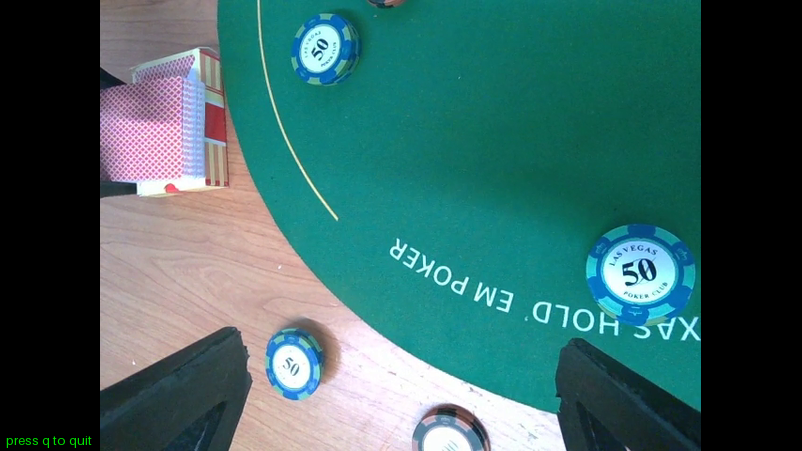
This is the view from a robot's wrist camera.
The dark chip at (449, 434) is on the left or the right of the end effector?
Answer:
right
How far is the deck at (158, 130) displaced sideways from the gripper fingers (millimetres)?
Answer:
157 left
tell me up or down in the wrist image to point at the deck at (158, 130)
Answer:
up
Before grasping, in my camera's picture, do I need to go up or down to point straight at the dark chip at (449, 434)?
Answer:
down
